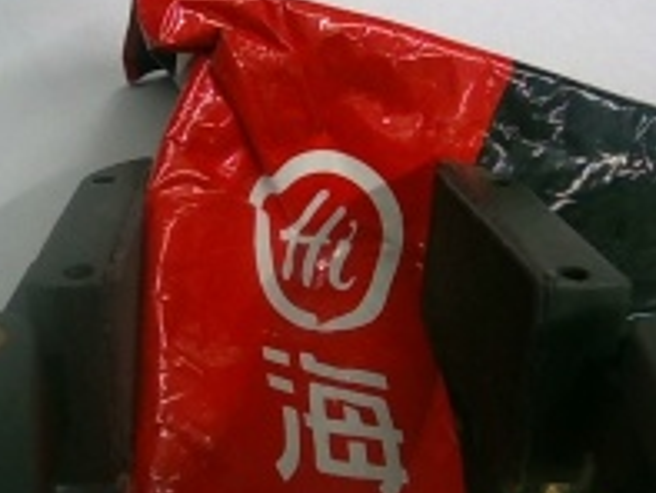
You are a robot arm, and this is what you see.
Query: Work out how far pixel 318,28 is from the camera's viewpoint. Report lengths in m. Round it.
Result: 0.09 metres
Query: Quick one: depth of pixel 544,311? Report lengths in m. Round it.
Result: 0.07 metres
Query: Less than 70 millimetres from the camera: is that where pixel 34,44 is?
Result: Nope
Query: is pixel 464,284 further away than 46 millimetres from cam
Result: Yep
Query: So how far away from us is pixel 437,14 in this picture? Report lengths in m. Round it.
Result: 0.14 metres
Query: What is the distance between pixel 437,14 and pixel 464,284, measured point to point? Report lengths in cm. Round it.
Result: 8 centimetres
